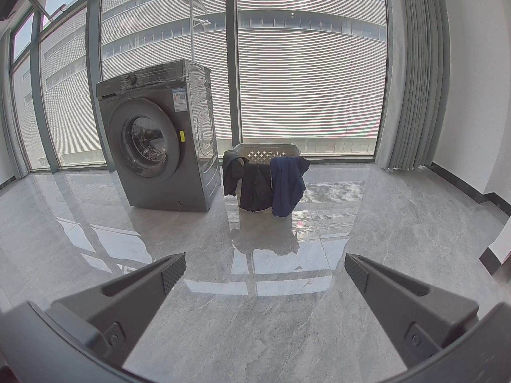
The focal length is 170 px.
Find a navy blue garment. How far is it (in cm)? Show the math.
Location: (287, 169)
Endpoints: (290, 156), (290, 213)
Size in pixels = 213 - 156 = 57 px
True size ≈ 28.9 cm
Distance from the camera = focal length × true size / size in pixels = 170 × 28.9 / 57 = 86.2 cm
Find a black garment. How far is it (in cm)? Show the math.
Location: (257, 194)
Endpoints: (241, 186), (271, 188)
Size in pixels = √((271 - 241)² + (188 - 186)²) = 30 px
True size ≈ 15.9 cm
Distance from the camera = focal length × true size / size in pixels = 170 × 15.9 / 30 = 90.1 cm
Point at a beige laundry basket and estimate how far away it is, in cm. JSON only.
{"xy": [259, 152], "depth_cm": 110.8}
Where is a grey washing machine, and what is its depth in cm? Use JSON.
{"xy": [157, 115], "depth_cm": 72.7}
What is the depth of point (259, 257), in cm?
72.4
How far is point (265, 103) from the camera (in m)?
1.503
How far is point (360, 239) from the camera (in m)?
0.775
